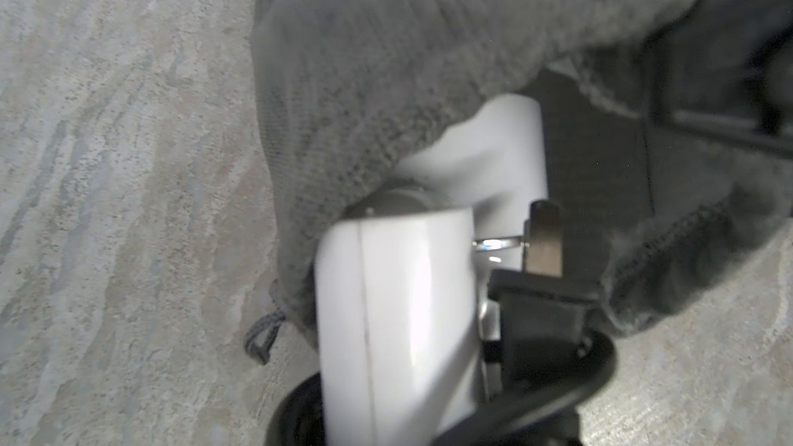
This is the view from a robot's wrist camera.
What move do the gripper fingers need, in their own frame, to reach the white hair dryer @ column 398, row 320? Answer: The white hair dryer @ column 398, row 320 is 0.4 centimetres to the left, 3.8 centimetres up and 1.4 centimetres back.
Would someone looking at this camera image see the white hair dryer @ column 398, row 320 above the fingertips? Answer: Yes.
